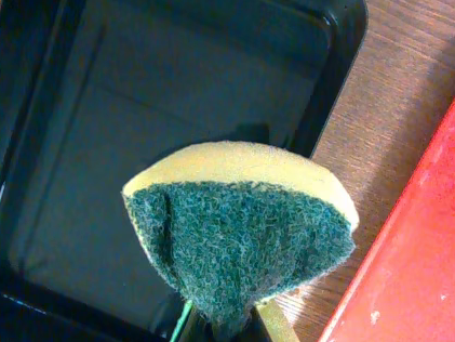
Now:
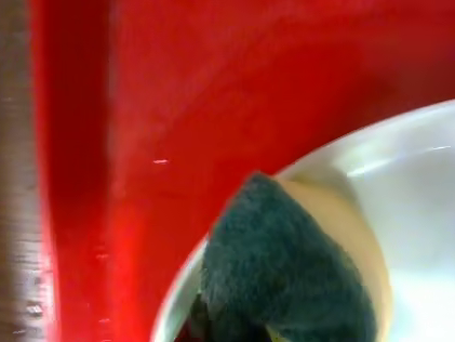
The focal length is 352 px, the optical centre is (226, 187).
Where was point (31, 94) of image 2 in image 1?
[385, 144]
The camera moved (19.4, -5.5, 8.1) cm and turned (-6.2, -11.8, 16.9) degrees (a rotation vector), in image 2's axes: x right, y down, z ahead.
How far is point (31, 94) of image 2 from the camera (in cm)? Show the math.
Same point in image 1: (385, 144)
Lens distortion: small
With the camera's turn undone = (385, 144) rotated by (6.2, 11.8, -16.9) degrees = (458, 34)
Shift in x = 458 - 31 = 427 px
Pixels from centre = 458 - 226 = 232 px
Depth = (focal length × move right - pixels from centre × move ahead) / shift = (352 × 19.4 - 232 × 8.1) / 427 = (6828.8 - 1879.2) / 427 = 4949.6 / 427 = 11.6 cm
